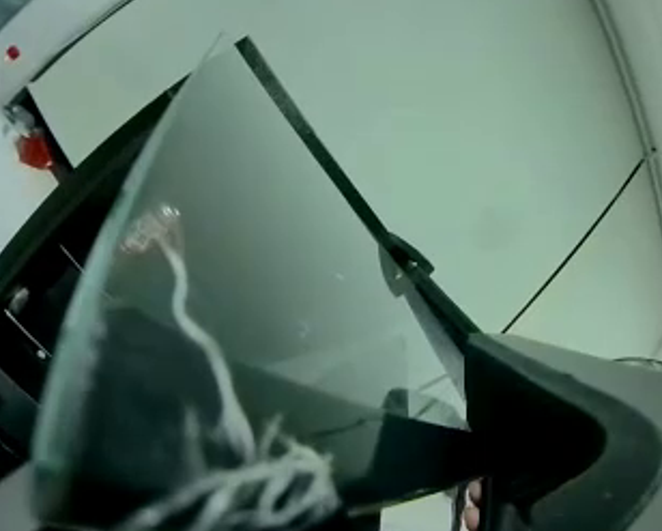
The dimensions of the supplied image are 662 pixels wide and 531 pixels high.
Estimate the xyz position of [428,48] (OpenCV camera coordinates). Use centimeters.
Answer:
(28.7, -70.0, 85.9)

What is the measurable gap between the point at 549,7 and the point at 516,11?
20.9 centimetres

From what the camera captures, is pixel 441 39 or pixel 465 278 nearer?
pixel 441 39

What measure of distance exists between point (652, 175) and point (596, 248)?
0.680m

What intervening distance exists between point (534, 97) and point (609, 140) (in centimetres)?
59.8

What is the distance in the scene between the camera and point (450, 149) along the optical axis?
99.8 centimetres

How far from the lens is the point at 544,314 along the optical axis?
4.479 ft

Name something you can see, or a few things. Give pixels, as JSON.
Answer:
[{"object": "glass shelf", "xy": [241, 256]}]

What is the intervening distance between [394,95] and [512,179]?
58.6 centimetres

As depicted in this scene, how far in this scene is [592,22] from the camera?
2.918 ft

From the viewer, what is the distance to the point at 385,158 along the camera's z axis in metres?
0.972

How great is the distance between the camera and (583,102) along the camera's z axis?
3.378ft

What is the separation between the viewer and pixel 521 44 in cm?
89.5

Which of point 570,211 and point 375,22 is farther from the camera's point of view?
point 570,211

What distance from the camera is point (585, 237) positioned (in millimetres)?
1283

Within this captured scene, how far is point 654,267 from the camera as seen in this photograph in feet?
5.117

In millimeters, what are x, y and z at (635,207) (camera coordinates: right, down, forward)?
(1719, -242, 1316)
